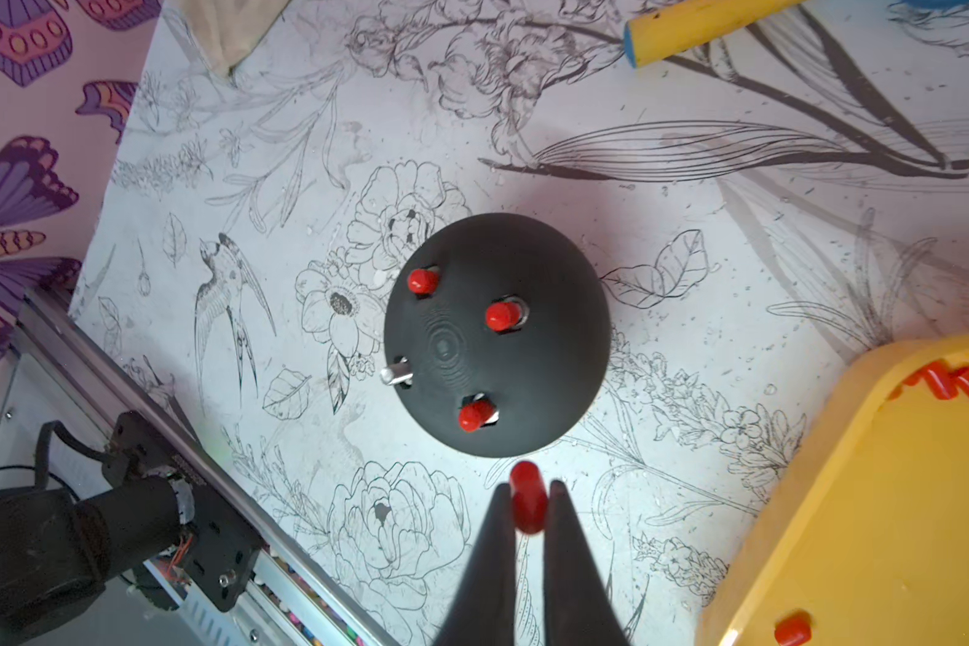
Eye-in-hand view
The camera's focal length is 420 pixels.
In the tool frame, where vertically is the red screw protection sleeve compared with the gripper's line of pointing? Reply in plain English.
Target offset 0.5 centimeters up.

